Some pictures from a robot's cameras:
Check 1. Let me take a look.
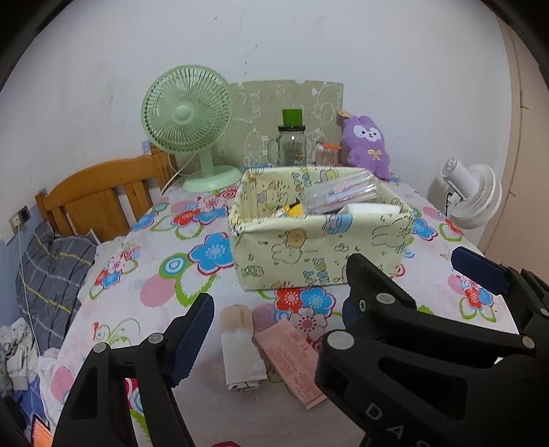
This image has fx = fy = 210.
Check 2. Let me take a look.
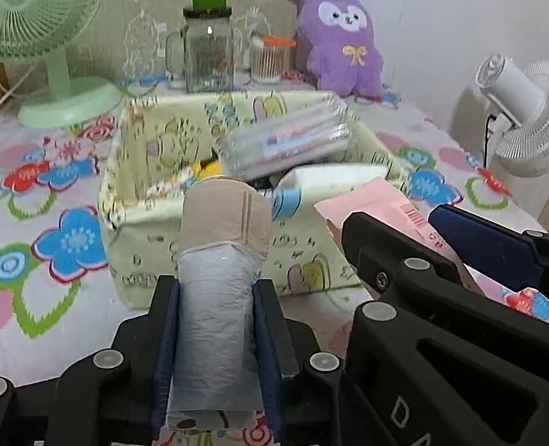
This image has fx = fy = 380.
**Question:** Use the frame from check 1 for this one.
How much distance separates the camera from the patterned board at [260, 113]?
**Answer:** 559 mm.

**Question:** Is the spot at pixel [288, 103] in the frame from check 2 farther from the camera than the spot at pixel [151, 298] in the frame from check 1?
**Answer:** Yes.

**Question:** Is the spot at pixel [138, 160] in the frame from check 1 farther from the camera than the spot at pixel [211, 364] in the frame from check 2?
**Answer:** Yes.

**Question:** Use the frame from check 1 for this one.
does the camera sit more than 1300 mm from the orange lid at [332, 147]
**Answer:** No.

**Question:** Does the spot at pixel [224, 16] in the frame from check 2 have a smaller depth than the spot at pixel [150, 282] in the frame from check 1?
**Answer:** No.

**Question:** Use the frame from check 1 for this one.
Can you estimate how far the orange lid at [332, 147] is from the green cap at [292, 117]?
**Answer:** 143 mm.

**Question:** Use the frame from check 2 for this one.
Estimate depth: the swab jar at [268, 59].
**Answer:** 584 mm.

